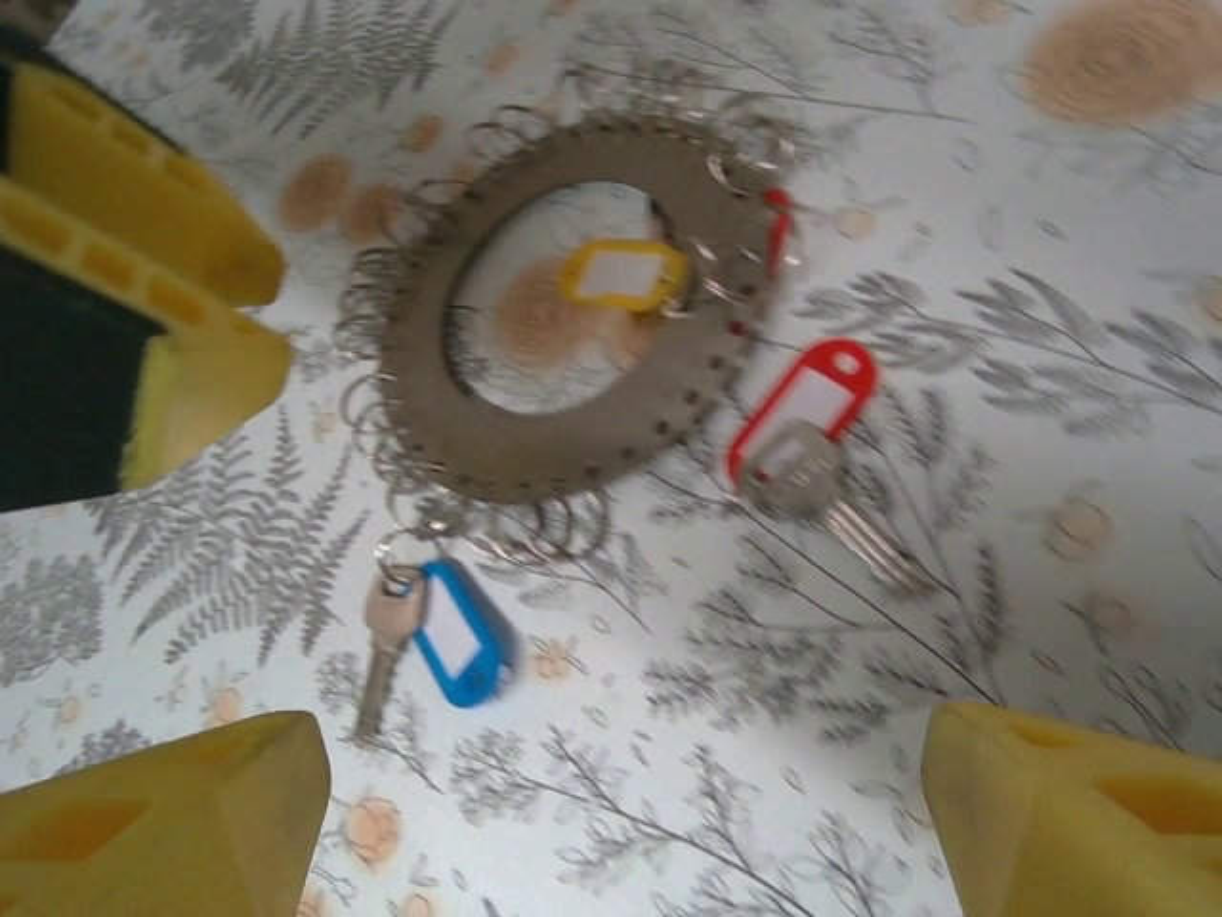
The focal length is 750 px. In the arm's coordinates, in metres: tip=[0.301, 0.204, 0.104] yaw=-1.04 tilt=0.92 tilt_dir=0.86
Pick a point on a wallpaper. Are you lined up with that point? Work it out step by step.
Wallpaper: pixel (697, 749)
Spot straight below the gripper: (779, 758)
Offset right in the picture ≈ -0.020 m
Offset up in the picture ≈ 0.003 m
Picture right, in the arm's axes = (cos(yaw), sin(yaw)) = (cos(-1.04), sin(-1.04)) = (0.506, -0.862)
Picture up, in the arm's axes = (-sin(yaw), cos(yaw)) = (0.862, 0.506)
Move = offset right × picture right + offset up × picture up = -0.020 × (0.506, -0.862) + 0.003 × (0.862, 0.506) = (-0.008, 0.019) m
New position = tip + move = (0.301, 0.204) + (-0.008, 0.019) = (0.293, 0.223) m
Length of the move = √((-0.008)² + 0.019²) = 0.021 m
Lined up (within 0.02 m)? 0.021 ≥ 0.02, so no
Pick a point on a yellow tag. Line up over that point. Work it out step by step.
Yellow tag: pixel (631, 276)
Spot straight below the gripper: (779, 758)
Offset right in the picture ≈ -0.029 m
Offset up in the picture ≈ 0.135 m
Picture right, in the arm's axes = (cos(yaw), sin(yaw)) = (cos(-1.04), sin(-1.04)) = (0.506, -0.862)
Picture up, in the arm's axes = (-sin(yaw), cos(yaw)) = (0.862, 0.506)
Move = offset right × picture right + offset up × picture up = -0.029 × (0.506, -0.862) + 0.135 × (0.862, 0.506) = (0.102, 0.093) m
New position = tip + move = (0.301, 0.204) + (0.102, 0.093) = (0.403, 0.297) m
Length of the move = √(0.102² + 0.093²) = 0.138 m
Lined up before the move (within 0.02 m)? 0.138 ≥ 0.02, so no
